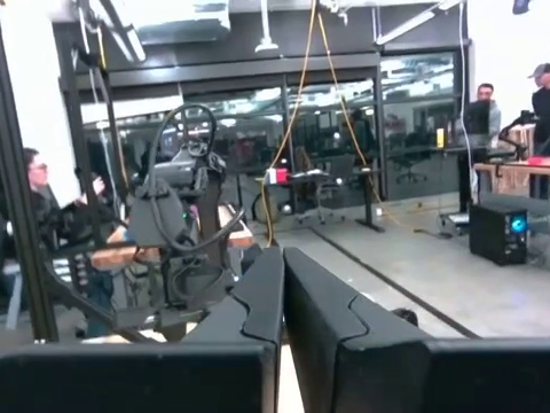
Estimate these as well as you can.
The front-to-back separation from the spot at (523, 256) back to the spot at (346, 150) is 1.74 metres.
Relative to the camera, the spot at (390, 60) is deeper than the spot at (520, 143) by 1.51 metres.
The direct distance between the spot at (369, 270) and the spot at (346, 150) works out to 2.04 metres.
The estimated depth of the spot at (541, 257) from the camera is 3.25 metres.
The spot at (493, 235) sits 3.27 metres from the camera.
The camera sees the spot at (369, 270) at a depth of 3.38 metres.
